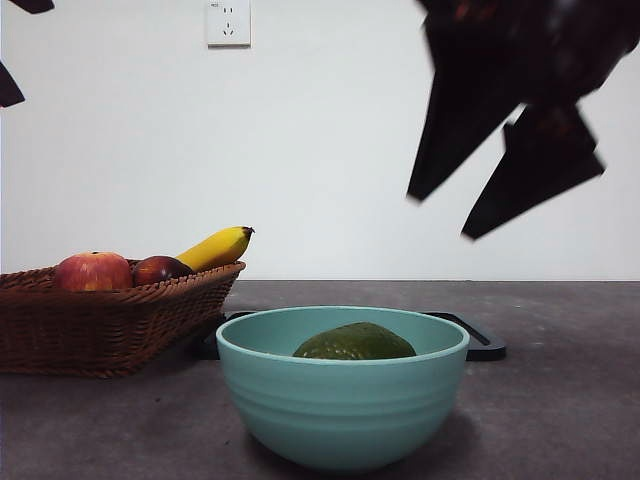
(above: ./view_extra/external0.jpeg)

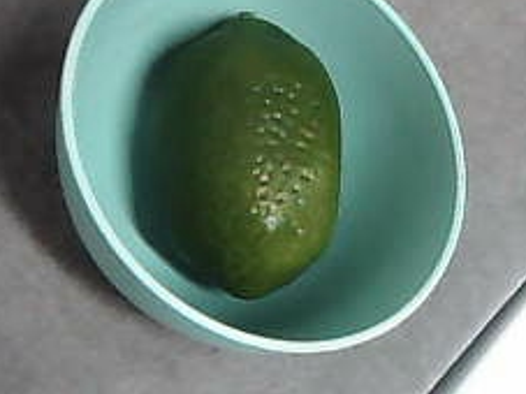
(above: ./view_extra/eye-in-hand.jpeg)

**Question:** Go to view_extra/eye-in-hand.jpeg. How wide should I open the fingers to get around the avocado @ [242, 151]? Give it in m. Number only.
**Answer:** 0.048

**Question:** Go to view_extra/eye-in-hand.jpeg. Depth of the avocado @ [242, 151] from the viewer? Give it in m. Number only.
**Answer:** 0.284

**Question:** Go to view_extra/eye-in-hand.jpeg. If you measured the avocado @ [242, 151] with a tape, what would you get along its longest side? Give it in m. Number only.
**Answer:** 0.081

